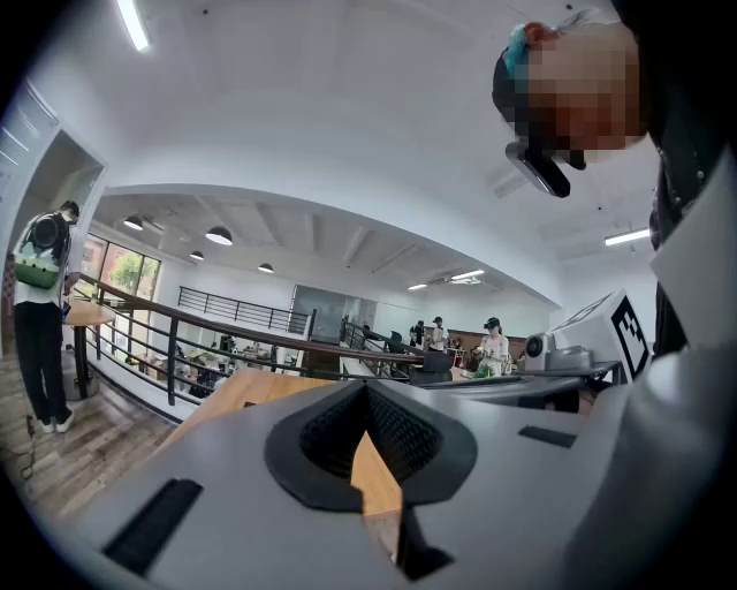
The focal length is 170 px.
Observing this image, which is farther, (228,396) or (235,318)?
(235,318)

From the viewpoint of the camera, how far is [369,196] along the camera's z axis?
1.460 meters

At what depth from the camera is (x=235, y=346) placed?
21.262ft

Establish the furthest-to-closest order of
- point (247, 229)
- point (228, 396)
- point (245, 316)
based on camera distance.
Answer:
point (245, 316) > point (247, 229) > point (228, 396)

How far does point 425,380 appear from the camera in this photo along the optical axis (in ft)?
4.323

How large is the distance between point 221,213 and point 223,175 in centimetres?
392.8

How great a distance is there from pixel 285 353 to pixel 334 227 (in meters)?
5.010

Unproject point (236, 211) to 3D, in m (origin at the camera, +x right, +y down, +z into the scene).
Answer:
(-3.590, -2.357, 3.875)

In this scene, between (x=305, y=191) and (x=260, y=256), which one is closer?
(x=305, y=191)

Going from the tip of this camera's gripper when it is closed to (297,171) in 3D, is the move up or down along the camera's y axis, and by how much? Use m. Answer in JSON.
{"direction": "up", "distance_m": 1.173}

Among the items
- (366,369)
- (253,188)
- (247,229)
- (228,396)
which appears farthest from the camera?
(247,229)

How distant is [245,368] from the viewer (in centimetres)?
98.5

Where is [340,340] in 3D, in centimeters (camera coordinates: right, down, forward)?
(-101.6, 168.3, 651.9)

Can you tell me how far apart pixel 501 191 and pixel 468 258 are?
135.0 centimetres

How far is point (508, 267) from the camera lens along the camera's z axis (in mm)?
1920

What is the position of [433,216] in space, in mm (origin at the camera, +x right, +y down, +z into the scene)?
(692, -838, 1649)

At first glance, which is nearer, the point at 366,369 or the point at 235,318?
the point at 366,369

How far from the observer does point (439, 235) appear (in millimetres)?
1623

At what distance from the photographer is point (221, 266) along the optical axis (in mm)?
5416

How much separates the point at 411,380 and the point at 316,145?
2.344 meters

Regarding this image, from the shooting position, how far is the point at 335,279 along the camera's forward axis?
671.5 centimetres

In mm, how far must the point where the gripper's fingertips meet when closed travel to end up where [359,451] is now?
687

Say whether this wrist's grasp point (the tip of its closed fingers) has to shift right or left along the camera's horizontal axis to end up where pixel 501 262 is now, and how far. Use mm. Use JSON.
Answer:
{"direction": "right", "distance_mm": 1717}

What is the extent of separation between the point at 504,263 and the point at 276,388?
2715mm

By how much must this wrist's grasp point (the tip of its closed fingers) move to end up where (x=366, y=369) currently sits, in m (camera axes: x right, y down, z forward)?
(-0.009, 1.622, 3.727)

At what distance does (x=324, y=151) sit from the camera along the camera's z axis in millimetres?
1393

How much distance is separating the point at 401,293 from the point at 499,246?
17.443 feet
